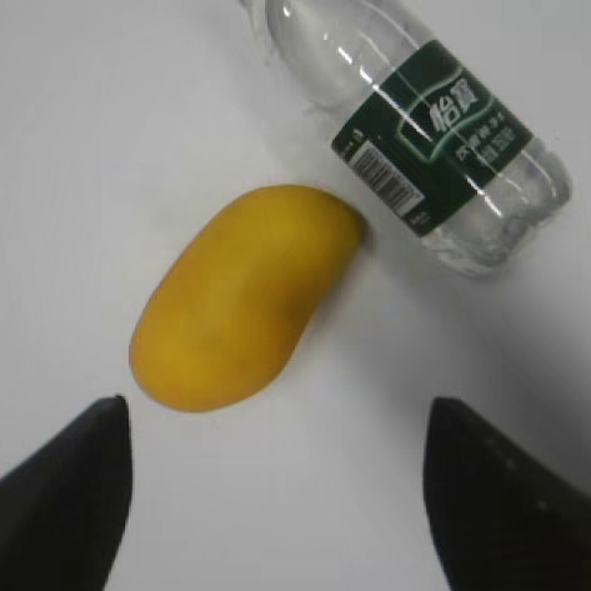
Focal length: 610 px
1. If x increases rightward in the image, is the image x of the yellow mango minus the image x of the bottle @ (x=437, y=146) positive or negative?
Negative
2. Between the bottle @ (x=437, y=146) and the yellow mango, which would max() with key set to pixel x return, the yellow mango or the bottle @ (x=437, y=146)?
The bottle
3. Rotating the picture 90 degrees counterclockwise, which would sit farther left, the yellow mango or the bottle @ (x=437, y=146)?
The bottle
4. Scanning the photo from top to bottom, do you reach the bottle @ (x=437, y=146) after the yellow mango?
No
